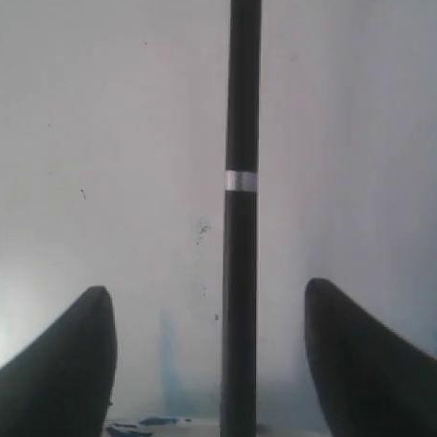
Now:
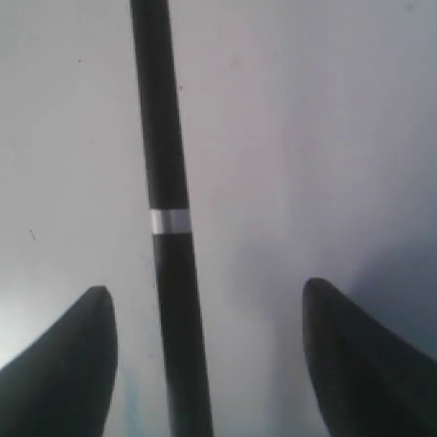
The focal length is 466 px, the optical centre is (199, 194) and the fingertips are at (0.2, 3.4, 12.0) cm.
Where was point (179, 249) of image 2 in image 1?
[246, 205]
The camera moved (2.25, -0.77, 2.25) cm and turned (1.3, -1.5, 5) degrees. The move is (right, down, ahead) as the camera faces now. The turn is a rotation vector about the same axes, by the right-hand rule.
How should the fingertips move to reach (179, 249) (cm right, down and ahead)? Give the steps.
Same point in image 1: (246, 205)
Lens distortion: small
Corrected for the turn = (246, 205) rotated by (-1.3, 1.5, -5) degrees = (260, 211)
Shift in x = 260 − 179 = 81 px
Pixels from centre = 260 − 199 = 61 px
Depth = (focal length × move right − pixels from centre × move ahead) ÷ shift = (466 × 2.25 − 61 × 2.25) ÷ 81 = (1048.5 − 137.25) ÷ 81 = 911.25 ÷ 81 = 11.2 cm
Right of the camera = (x − centre x) × depth ÷ focal length = (179 − 199) × 11.2 ÷ 466 = -0.5 cm
Down from the camera = (y − centre y) × depth ÷ focal length = (249 − 194) × 11.2 ÷ 466 = 1.3 cm
From the fingertips = (right, down, depth) − fingertips = (-0.5, 1.3, 11.2) − (0.2, 3.4, 12.0) = (-0.7, -2.1, -0.8) cm
Between the fingers? no
